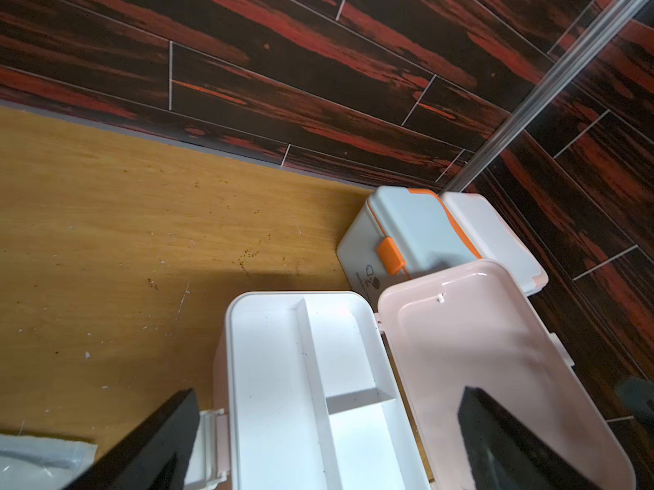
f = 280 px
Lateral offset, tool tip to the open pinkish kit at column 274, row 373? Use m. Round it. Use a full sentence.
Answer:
Lining my fingers up with the open pinkish kit at column 274, row 373 takes a sideways move of 0.04 m to the left.
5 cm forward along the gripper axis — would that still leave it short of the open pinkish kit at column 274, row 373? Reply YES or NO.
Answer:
YES
